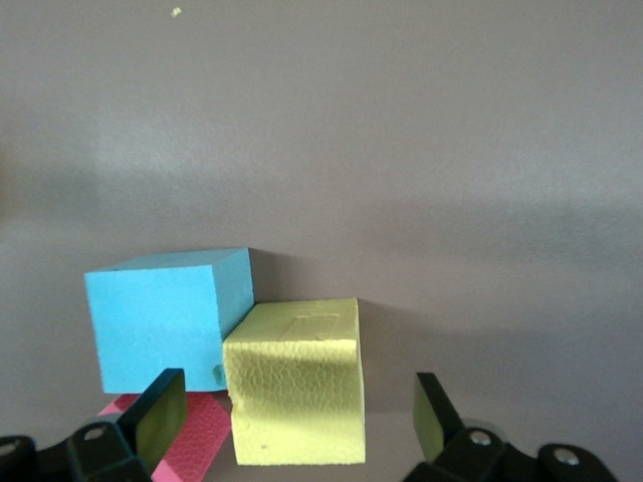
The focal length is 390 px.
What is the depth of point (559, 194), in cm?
20.8
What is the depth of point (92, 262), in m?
0.237
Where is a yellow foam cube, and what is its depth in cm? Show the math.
Location: (291, 355)
Edges: (228, 387), (362, 380)
Span in the image = √((362 − 228)² + (387 − 380)²) = 134 px
Actual span ≈ 5.9 cm
Distance from the camera = focal length × actual span ÷ span in the image = 390 × 5.9 ÷ 134 = 17.2 cm
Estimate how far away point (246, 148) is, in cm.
22.0
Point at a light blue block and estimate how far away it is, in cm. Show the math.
Location: (166, 310)
Edges: (95, 329), (243, 318)
Span in the image = √((243 − 95)² + (329 − 318)²) = 148 px
Actual span ≈ 6.8 cm
Distance from the camera = focal length × actual span ÷ span in the image = 390 × 6.8 ÷ 148 = 17.9 cm
